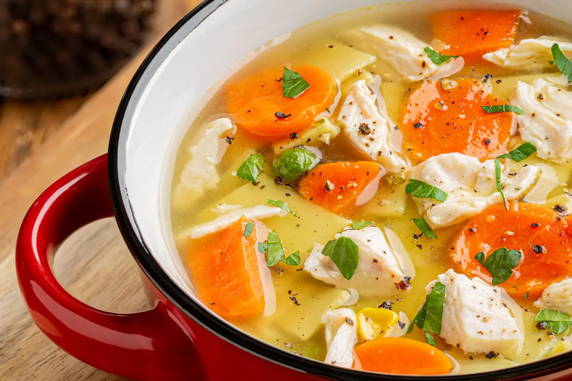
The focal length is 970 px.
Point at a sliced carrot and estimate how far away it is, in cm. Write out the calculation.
Pixel: (454, 122)
Edge pixels: (401, 119), (511, 125)
Size in the image = √((511 − 401)² + (125 − 119)²) = 110 px
True size ≈ 2.8 cm
Distance from the camera = focal length × true size ÷ size in the image = 970 × 2.8 ÷ 110 = 24.7 cm
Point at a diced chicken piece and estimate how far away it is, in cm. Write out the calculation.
Pixel: (466, 186)
Edge pixels: (413, 198), (535, 177)
Size in the image = √((535 − 413)² + (198 − 177)²) = 124 px
True size ≈ 3.0 cm
Distance from the camera = focal length × true size ÷ size in the image = 970 × 3.0 ÷ 124 = 23.5 cm
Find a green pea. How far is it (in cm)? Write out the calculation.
Pixel: (294, 163)
Edge pixels: (274, 171), (315, 155)
Size in the image = √((315 − 274)² + (171 − 155)²) = 44 px
True size ≈ 1.1 cm
Distance from the camera = focal length × true size ÷ size in the image = 970 × 1.1 ÷ 44 = 24.2 cm
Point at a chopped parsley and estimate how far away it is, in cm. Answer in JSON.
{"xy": [500, 263], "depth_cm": 21.8}
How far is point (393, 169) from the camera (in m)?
0.238
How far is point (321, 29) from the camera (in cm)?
27.3
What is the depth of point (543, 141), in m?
0.240
